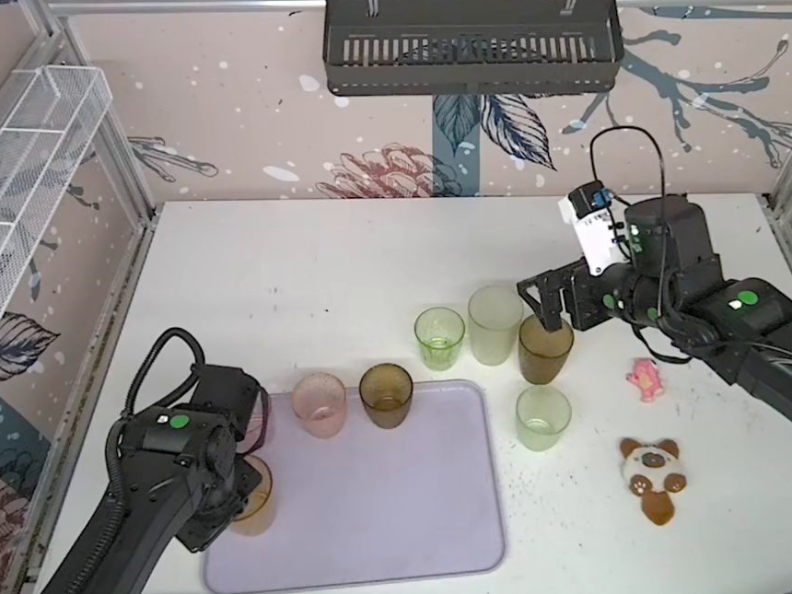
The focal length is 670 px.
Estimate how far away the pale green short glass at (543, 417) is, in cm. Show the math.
Physical size ≈ 9.4 cm
Endpoints: (543, 383), (543, 451)
Size in the image = 451 − 383 = 68 px
Depth = focal length × physical size / size in the image = 670 × 9.4 / 68 = 92.6 cm
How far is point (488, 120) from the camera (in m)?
1.149
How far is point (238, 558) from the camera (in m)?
0.829
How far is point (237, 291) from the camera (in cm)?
110.1
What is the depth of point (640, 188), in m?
1.251
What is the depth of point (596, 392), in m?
0.981
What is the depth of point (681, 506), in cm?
87.0
